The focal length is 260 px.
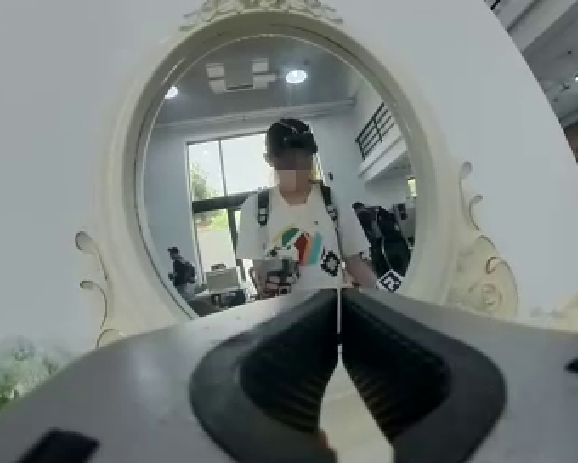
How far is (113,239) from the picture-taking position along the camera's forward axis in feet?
1.047

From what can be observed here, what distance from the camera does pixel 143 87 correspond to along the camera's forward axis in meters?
0.335

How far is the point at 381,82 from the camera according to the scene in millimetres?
398

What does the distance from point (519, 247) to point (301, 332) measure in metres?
0.521

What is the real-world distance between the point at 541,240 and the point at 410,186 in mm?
344

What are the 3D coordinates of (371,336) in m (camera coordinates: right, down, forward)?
(0.029, 0.040, 0.093)

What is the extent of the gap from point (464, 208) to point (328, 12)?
443mm

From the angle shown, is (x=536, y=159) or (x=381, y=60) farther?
(x=536, y=159)

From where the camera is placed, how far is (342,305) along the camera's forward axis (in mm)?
110

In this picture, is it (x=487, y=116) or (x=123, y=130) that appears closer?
(x=123, y=130)

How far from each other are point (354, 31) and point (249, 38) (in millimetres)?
209

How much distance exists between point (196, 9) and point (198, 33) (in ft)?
0.190

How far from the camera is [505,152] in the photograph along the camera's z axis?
0.412 m

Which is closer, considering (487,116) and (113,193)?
(113,193)

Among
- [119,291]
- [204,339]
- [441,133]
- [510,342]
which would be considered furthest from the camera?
[441,133]

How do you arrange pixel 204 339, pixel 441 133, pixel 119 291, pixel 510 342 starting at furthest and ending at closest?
1. pixel 441 133
2. pixel 119 291
3. pixel 204 339
4. pixel 510 342

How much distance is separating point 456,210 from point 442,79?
0.994 ft

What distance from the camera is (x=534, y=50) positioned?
1.363 m

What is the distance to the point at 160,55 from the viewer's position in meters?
0.341

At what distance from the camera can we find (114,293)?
32.0 cm

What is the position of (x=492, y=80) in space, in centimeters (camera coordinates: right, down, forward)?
(51.9, -36.2, 44.5)

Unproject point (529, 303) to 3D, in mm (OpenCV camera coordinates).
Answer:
(440, 170, 370)

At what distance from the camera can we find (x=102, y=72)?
34.5 cm
